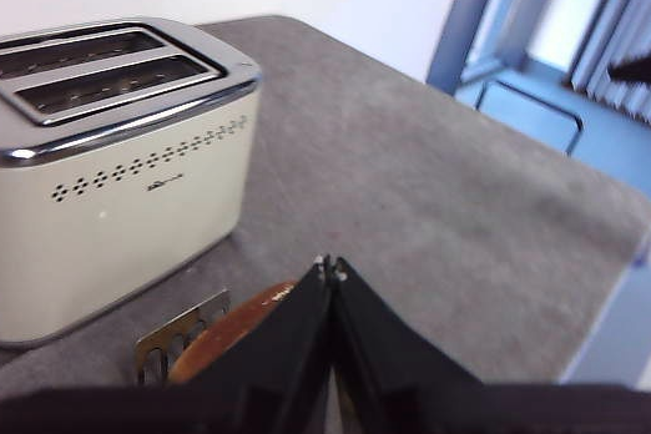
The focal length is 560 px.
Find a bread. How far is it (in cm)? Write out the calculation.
Pixel: (237, 323)
Opposite edges: (169, 377), (289, 282)
Apparent size = √((289 - 169)² + (377 - 282)²) = 153 px
Real size ≈ 8.6 cm
Depth = focal length × real size / apparent size = 560 × 8.6 / 153 = 31.5 cm
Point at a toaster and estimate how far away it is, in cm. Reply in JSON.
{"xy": [87, 146], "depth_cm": 34.8}
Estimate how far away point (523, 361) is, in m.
0.51
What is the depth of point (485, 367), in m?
0.50
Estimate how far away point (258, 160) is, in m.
0.70
